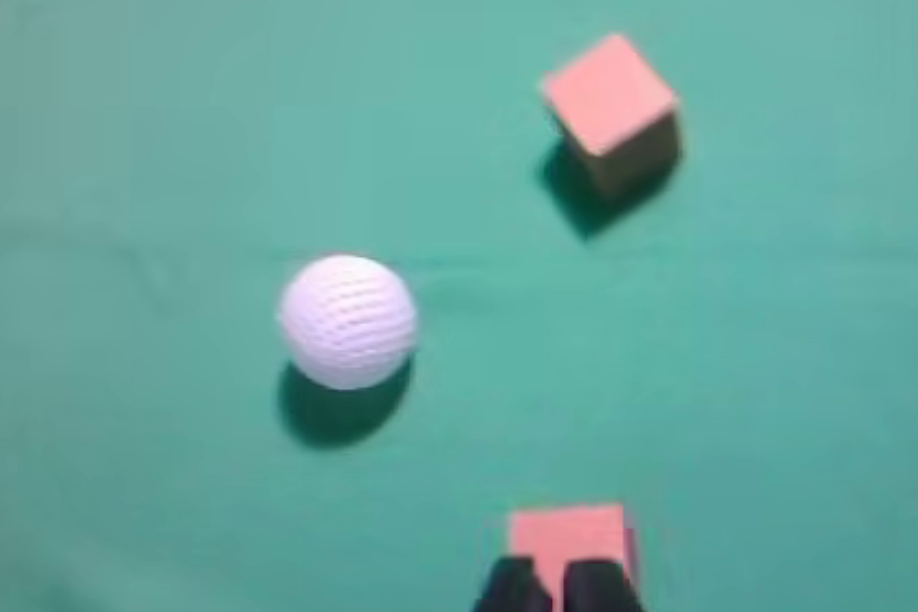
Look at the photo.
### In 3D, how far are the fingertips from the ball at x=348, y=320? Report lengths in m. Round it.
0.20

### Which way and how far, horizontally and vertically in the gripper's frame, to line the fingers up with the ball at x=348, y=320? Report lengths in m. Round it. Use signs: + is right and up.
-0.05, -0.06

